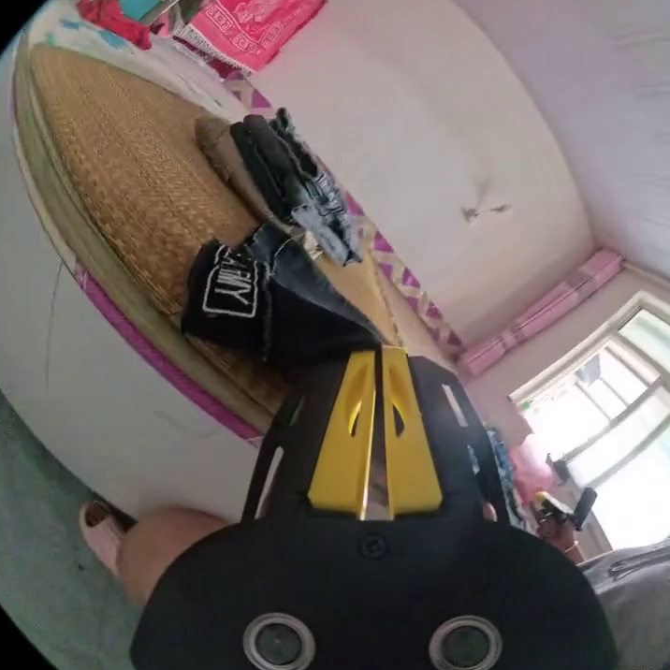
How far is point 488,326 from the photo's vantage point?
11.000 ft

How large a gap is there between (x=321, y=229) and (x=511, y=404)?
3025 mm

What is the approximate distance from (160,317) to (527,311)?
155.10 inches

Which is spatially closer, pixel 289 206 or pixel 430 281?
pixel 289 206

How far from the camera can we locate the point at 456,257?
115.50 inches

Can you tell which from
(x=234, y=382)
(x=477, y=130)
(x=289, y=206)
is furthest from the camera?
(x=477, y=130)

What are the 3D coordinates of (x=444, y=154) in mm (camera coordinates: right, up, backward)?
(1114, 1998, -2334)

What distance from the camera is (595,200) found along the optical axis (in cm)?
209.5

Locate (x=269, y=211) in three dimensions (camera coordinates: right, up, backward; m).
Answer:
(-0.160, 0.283, -0.572)

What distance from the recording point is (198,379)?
0.251 meters

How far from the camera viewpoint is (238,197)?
556 mm

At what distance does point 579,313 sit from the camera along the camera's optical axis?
2.476 metres

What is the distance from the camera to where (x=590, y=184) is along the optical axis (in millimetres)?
1991

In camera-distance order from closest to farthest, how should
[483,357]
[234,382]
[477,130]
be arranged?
[234,382] < [477,130] < [483,357]

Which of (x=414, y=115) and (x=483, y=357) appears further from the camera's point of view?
(x=483, y=357)

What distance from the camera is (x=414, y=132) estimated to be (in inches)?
88.37

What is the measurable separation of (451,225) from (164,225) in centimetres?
312.2

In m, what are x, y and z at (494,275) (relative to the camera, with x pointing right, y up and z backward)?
(2.058, 0.805, -2.990)

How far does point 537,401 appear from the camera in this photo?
250.3 cm

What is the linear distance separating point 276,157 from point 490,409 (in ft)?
10.653

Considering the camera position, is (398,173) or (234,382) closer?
(234,382)

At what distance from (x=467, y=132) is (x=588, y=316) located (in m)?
2.739

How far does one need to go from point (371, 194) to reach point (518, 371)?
2764 millimetres
